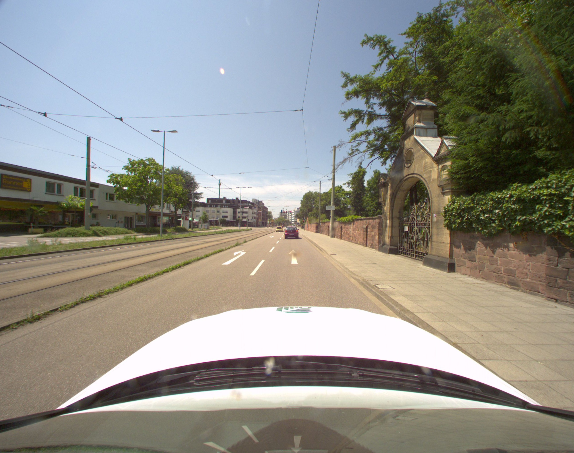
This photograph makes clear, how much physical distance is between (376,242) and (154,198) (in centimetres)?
3285

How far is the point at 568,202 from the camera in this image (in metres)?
3.69

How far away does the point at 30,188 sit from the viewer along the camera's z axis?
2330 centimetres

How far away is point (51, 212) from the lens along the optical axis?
2732cm

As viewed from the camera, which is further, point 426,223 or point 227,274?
point 426,223

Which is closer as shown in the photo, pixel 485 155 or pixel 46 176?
pixel 485 155

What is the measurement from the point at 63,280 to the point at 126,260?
3392 mm

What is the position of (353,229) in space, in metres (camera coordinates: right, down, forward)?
(5.05, 0.37, 17.45)

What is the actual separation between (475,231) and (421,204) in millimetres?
3241

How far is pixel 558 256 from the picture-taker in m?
3.97

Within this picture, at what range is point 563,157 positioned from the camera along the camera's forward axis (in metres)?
4.17

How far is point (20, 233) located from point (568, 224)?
127 feet

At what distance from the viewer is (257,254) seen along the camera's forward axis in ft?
36.9

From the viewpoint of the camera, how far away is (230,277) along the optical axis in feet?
21.3

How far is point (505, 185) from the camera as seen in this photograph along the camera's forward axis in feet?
17.2

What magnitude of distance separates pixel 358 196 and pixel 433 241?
2908 centimetres

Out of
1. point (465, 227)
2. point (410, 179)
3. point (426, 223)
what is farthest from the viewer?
point (410, 179)

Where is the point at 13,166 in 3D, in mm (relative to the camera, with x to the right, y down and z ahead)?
(-28251, -5855, 21830)

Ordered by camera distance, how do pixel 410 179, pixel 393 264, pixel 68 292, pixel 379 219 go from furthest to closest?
pixel 379 219 > pixel 410 179 > pixel 393 264 > pixel 68 292

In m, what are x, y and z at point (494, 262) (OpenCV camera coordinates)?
(5.00, 0.90, 5.28)

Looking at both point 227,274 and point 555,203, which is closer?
point 555,203

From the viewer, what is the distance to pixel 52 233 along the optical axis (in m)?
24.7

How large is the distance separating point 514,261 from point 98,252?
16.4 metres
